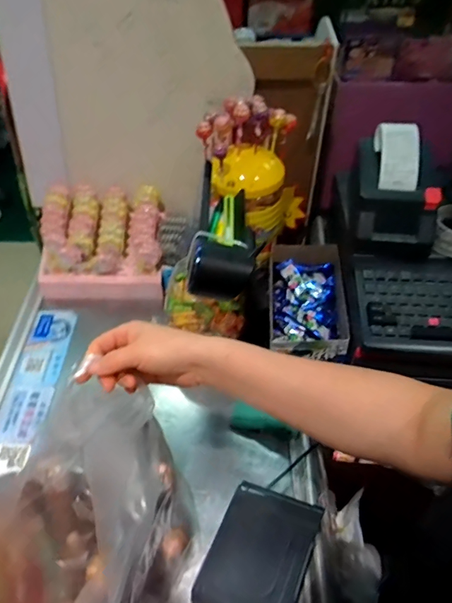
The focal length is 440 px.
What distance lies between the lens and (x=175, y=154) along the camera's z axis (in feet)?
2.76

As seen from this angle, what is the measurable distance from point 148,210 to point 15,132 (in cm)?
27.7

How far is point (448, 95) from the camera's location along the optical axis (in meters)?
0.85

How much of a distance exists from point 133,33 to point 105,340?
541 millimetres

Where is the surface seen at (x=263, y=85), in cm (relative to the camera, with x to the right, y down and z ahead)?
(6.4, -37.4, 78.7)

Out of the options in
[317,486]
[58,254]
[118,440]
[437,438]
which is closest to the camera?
[437,438]

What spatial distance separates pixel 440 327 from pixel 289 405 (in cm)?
34.4

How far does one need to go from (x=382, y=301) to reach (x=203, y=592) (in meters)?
0.46

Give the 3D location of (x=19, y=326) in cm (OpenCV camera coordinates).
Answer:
(-39.2, 4.7, 83.1)

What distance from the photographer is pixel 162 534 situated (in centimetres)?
51.6

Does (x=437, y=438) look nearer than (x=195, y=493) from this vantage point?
Yes

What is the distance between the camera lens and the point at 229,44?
72.7 cm

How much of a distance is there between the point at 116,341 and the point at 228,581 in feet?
0.86

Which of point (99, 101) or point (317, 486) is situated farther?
point (99, 101)

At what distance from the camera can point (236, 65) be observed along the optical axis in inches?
29.31

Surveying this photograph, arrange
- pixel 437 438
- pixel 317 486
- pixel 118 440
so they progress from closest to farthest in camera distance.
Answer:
pixel 437 438 → pixel 118 440 → pixel 317 486

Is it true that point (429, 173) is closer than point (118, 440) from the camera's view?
No

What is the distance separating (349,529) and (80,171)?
0.78 metres

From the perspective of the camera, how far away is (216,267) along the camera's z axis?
21.65 inches

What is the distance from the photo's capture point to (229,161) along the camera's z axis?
0.75 metres

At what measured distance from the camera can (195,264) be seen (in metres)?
0.56

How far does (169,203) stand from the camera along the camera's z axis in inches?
35.16

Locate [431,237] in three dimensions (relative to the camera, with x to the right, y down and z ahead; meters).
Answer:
(0.318, -0.098, 0.698)
